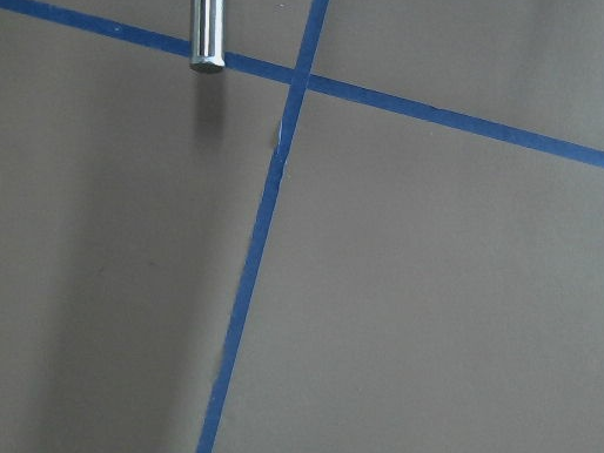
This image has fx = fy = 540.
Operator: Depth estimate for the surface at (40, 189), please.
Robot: 349 mm
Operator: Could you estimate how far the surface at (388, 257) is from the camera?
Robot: 352 mm
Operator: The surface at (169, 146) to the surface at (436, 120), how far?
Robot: 171 mm
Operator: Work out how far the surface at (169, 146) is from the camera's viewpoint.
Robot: 347 mm
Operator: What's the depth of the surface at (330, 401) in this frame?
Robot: 360 mm
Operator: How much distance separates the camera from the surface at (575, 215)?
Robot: 349 mm
